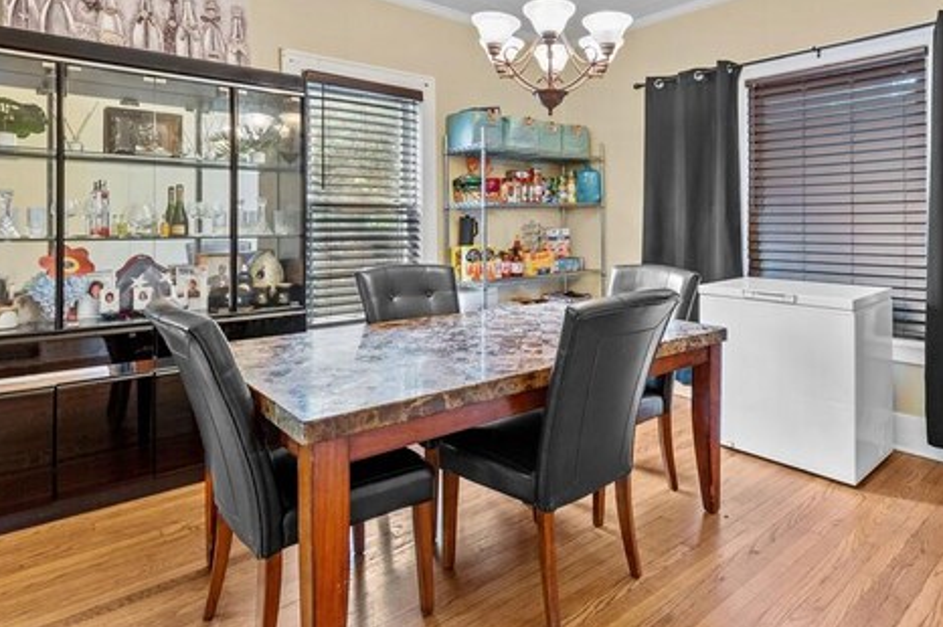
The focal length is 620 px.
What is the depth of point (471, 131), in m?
3.961
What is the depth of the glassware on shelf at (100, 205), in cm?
277.3
